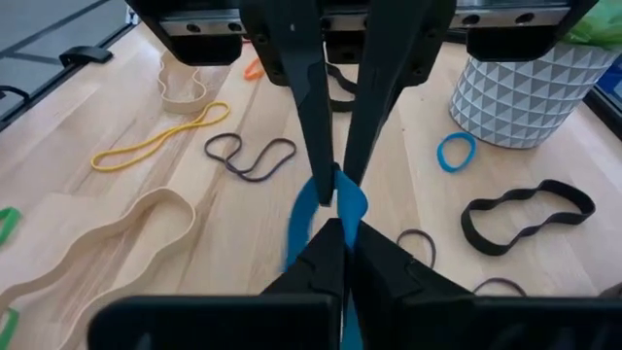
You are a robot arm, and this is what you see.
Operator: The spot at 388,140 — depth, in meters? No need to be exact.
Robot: 0.37 m
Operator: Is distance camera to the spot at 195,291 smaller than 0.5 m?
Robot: Yes
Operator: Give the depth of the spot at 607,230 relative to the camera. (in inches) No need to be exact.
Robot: 12 in
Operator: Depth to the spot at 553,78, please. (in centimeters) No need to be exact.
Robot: 31 cm
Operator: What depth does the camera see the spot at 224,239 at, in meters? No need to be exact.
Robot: 0.26 m
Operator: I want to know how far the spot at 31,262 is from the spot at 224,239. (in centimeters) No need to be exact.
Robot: 13 cm
